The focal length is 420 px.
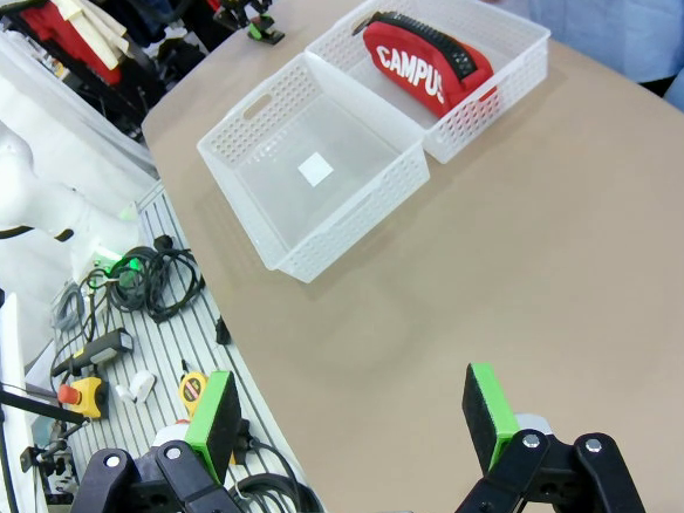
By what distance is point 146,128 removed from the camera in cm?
87.4

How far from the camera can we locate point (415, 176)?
462mm

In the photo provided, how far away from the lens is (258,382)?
47.4 cm

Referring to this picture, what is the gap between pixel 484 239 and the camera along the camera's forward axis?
1.403 feet

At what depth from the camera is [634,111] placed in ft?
1.320

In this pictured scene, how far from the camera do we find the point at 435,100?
0.496 meters

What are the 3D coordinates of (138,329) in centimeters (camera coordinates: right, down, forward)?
(-41.9, 15.1, 80.4)

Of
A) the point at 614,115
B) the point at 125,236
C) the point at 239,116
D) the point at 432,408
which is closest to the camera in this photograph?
the point at 432,408

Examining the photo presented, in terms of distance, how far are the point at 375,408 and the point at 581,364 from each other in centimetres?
20.2

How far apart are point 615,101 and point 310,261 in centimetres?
41.6

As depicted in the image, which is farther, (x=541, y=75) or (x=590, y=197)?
(x=541, y=75)

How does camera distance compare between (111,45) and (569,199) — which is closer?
(569,199)

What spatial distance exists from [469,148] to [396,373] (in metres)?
0.273

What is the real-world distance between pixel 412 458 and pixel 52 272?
2.137m

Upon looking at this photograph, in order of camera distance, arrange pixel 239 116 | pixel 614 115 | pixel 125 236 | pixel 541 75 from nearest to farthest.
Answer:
pixel 614 115
pixel 541 75
pixel 239 116
pixel 125 236

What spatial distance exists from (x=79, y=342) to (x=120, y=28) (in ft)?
4.248

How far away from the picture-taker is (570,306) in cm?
36.0

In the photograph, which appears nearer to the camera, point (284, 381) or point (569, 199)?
point (569, 199)

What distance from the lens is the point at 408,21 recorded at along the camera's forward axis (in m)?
0.464

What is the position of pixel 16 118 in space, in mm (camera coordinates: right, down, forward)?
(-1403, -593, 1387)

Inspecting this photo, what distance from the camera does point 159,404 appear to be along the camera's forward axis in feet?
2.299

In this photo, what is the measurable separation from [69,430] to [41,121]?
4.669 ft

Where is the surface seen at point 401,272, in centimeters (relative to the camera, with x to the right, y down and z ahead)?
(6.3, 1.7, 45.4)
